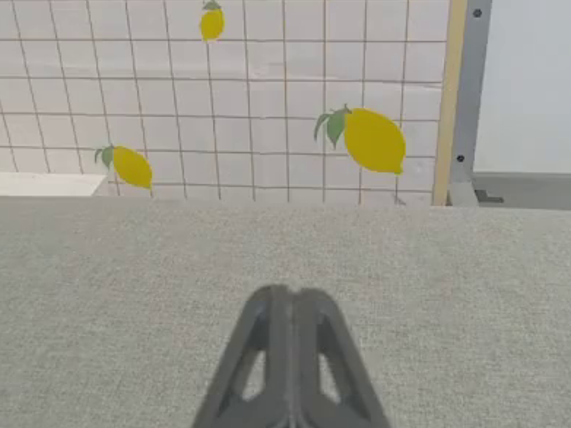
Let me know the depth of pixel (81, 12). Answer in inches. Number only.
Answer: 35.4
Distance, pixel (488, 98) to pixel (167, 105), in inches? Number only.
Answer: 18.1
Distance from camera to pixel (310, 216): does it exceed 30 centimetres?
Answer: Yep.
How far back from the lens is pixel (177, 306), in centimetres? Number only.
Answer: 34.0
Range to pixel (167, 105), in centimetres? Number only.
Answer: 94.5
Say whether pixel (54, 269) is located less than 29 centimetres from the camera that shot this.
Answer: Nope.
